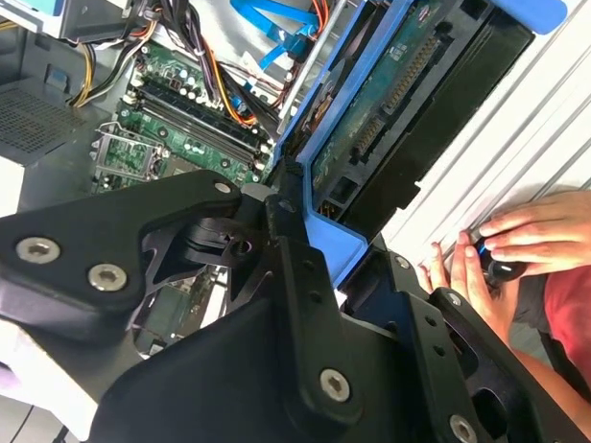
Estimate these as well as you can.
For this image, is pixel (x=500, y=265) less than 26 cm away from the camera?
A) Yes B) No
B)
I want to know how far pixel (x=168, y=73) is from the camera.
A) 84.5 cm B) 38.6 cm
B)
How far off is pixel (x=475, y=355) from whoever took this picture?
A) 10.4 cm B) 2.3 cm C) 3.8 cm D) 6.3 cm
A)
How far is pixel (x=250, y=297) from me, looking through this camera?
A) 5.1 cm B) 9.8 cm
B)
Could you estimate how far pixel (x=126, y=32) is from the camera?
A) 31.0 cm B) 50.0 cm
A)
What's the camera depth reading for pixel (x=251, y=107)?
A) 16.6 cm B) 7.9 cm C) 3.8 cm D) 34.6 cm
D)
Is pixel (x=345, y=425) less than 10 cm from the camera?
A) No B) Yes
B)
